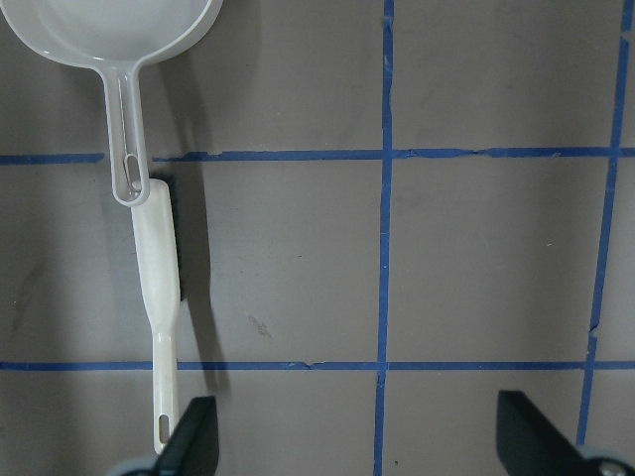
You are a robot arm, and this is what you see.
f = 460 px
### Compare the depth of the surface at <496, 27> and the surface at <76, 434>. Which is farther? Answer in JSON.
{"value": "surface at <76, 434>"}

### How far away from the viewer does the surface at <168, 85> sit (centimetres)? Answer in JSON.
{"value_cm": 48.3}

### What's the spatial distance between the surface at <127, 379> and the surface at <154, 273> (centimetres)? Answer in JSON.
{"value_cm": 16.7}

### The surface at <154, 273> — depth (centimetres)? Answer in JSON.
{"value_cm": 46.3}

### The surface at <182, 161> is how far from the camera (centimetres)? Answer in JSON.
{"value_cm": 49.6}

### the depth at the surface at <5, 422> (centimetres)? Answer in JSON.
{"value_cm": 55.9}

